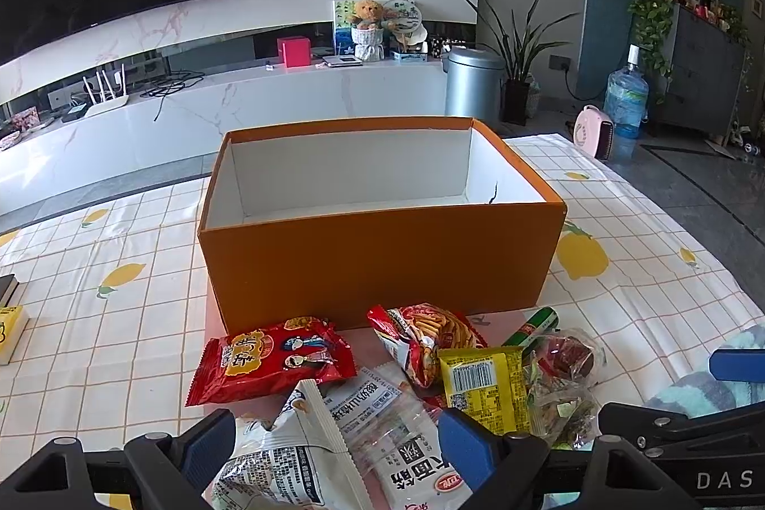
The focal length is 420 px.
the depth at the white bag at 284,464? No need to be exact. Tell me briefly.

Measured from the camera, the white bag at 284,464 is 21 cm away.

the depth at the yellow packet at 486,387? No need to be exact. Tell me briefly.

Measured from the camera, the yellow packet at 486,387 is 28 cm away.

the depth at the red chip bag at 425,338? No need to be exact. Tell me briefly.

Measured from the camera, the red chip bag at 425,338 is 29 cm away.

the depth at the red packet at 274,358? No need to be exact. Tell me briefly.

Measured from the camera, the red packet at 274,358 is 30 cm away.

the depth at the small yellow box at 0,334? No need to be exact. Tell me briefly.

Measured from the camera, the small yellow box at 0,334 is 35 cm away.

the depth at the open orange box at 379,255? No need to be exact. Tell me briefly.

Measured from the camera, the open orange box at 379,255 is 32 cm away.

